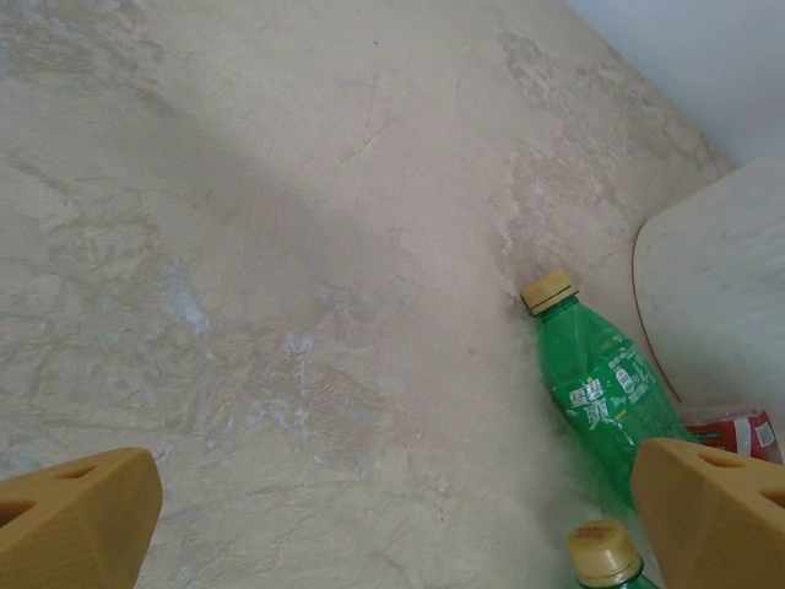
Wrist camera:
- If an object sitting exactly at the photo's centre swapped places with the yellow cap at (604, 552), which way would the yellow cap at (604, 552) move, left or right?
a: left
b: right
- a: left
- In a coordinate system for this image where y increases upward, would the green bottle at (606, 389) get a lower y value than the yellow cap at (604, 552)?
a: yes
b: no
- b: no
